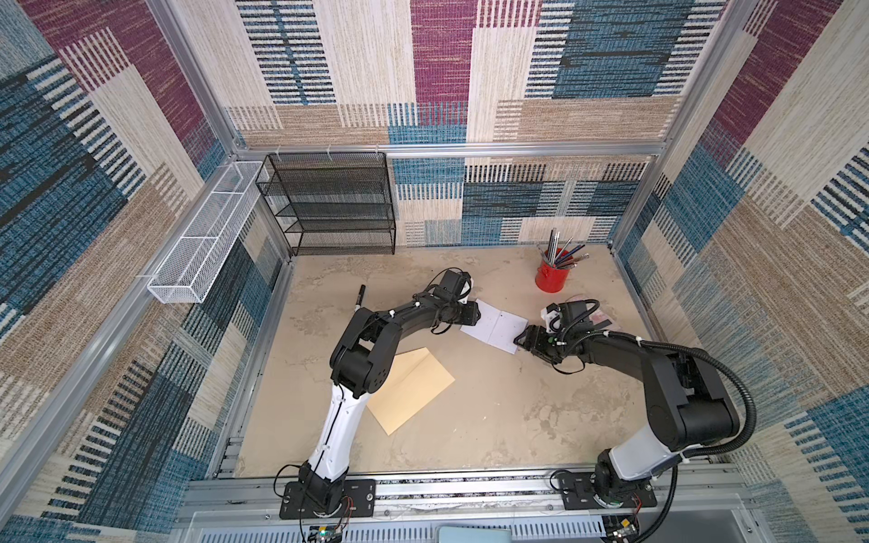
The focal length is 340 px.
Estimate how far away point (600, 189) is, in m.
1.091
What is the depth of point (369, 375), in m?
0.578
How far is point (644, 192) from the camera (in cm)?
107.4
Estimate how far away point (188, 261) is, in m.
0.734
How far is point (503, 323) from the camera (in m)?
1.031
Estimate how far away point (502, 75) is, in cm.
81.8
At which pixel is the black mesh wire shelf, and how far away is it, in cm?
(322, 200), 110.9 cm
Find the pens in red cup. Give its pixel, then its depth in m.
(560, 256), 1.069 m
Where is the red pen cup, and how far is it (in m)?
(550, 278), 1.066 m
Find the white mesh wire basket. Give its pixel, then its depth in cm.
(188, 271), 71.6 cm
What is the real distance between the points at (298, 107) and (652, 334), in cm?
119.3
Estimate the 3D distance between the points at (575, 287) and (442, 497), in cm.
73.0
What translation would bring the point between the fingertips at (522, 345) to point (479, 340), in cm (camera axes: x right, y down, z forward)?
-11.6, -0.8, 3.7
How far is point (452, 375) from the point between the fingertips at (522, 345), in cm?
21.4
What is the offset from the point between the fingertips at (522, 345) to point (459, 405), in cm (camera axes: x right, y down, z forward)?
-18.2, 13.9, -8.0
